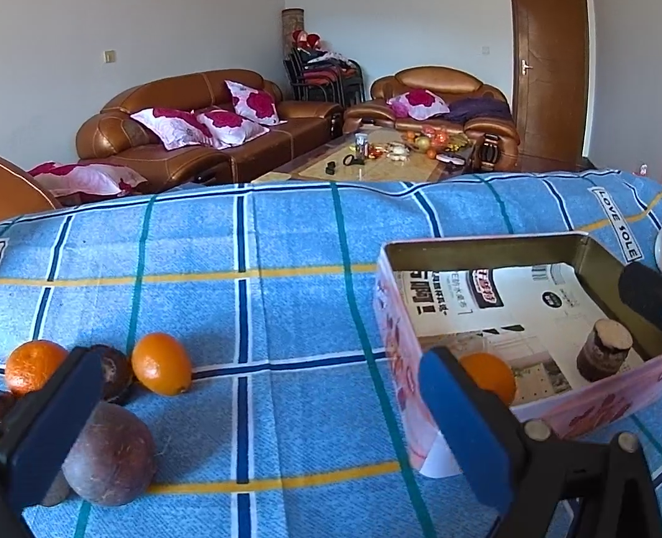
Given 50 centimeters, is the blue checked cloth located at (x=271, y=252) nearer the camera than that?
Yes

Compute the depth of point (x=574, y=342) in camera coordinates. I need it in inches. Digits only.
9.4

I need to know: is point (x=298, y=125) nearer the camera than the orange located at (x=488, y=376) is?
No

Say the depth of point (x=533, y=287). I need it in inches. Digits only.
11.4

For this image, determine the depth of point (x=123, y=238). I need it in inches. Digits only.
10.8

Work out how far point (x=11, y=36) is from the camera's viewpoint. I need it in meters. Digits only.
1.290

